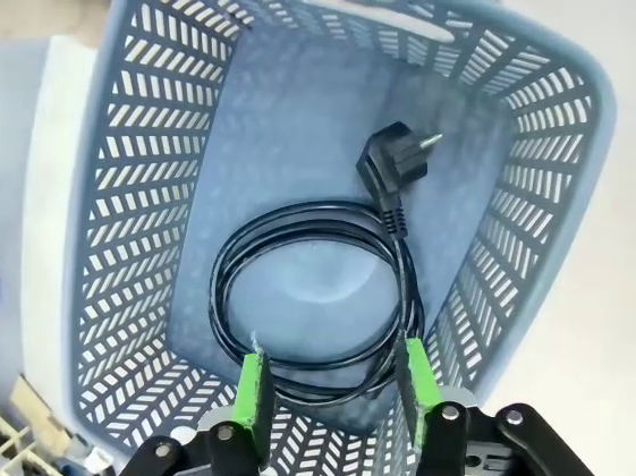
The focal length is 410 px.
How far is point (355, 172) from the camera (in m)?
0.266
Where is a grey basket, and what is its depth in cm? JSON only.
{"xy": [133, 391], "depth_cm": 30.4}
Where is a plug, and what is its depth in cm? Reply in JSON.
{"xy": [392, 161], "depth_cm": 22.3}
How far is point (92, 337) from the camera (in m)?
0.254
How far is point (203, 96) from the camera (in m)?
0.259
